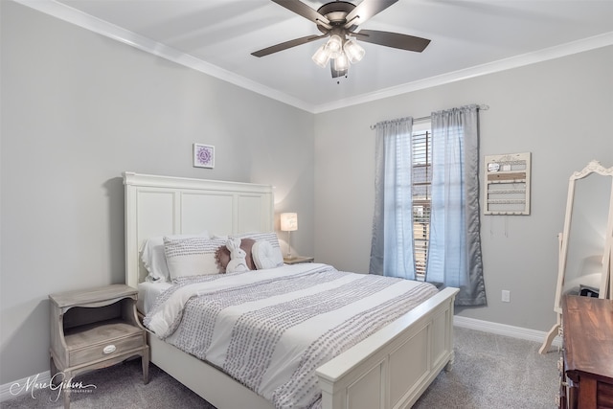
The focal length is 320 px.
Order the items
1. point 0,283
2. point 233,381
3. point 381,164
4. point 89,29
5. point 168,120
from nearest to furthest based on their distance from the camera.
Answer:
1. point 233,381
2. point 0,283
3. point 89,29
4. point 168,120
5. point 381,164

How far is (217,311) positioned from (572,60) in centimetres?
370

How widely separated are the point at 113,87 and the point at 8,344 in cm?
204

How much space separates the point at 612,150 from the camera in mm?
2799

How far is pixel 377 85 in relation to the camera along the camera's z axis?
3932 mm

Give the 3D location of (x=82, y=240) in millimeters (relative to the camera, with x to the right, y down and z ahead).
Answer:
(-1749, 285, 2533)

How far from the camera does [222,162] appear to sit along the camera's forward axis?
3.59 meters

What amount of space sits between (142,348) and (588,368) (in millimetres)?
2520

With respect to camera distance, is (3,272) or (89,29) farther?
(89,29)

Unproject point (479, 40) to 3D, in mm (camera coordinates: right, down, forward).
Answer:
(1534, -1453, 2875)

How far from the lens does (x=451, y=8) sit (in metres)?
2.38

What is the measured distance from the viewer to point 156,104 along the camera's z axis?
3006 mm

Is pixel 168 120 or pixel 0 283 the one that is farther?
pixel 168 120

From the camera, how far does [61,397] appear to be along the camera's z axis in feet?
7.18

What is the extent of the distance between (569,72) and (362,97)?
2127 millimetres

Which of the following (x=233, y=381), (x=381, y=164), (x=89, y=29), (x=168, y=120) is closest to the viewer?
(x=233, y=381)

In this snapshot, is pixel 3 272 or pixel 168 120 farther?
pixel 168 120

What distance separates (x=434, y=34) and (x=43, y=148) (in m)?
3.21

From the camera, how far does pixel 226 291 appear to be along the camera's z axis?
2.25 metres

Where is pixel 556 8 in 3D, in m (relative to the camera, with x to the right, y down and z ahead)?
(1.85, -1.45, 2.40)

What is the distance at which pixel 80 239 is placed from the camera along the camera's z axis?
8.28 ft

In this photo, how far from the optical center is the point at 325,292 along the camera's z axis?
2275 millimetres

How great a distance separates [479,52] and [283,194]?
266 centimetres
